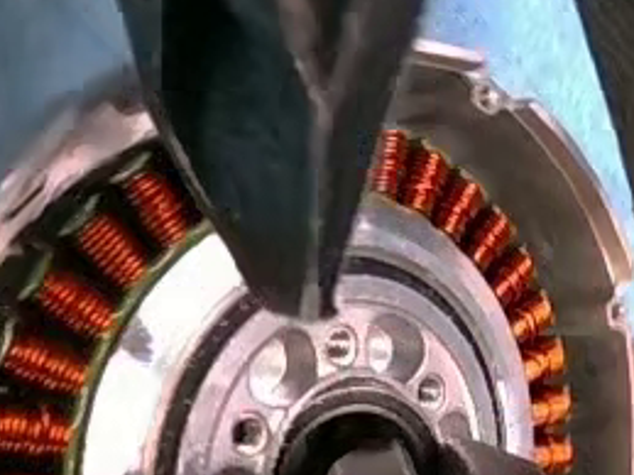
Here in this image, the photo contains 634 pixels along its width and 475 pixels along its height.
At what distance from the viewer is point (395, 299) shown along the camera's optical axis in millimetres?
108

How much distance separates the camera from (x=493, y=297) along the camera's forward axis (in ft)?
0.384

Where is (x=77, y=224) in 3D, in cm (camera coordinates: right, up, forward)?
(-2.3, 0.1, 9.3)

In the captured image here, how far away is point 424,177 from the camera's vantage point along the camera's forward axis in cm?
11.4

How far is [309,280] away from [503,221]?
0.053 meters

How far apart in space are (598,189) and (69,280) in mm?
67

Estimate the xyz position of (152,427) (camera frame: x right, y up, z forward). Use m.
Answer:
(-0.016, -0.019, 0.095)

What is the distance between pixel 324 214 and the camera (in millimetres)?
67

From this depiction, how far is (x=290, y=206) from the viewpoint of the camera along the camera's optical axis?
68 millimetres

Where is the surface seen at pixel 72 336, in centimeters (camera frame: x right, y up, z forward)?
(-2.3, -1.0, 9.2)

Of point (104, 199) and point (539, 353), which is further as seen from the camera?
point (539, 353)

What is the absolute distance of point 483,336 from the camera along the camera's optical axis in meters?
0.114

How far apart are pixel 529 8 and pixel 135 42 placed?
0.359 ft

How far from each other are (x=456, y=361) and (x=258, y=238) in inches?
1.80

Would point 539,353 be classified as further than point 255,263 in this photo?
Yes

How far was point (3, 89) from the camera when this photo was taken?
110 millimetres

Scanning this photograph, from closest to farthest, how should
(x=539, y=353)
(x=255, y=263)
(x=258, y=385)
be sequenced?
1. (x=255, y=263)
2. (x=258, y=385)
3. (x=539, y=353)

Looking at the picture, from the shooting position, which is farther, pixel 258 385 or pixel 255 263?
pixel 258 385

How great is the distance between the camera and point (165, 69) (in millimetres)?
70

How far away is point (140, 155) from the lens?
0.309ft

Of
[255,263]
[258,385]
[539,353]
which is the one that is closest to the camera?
[255,263]
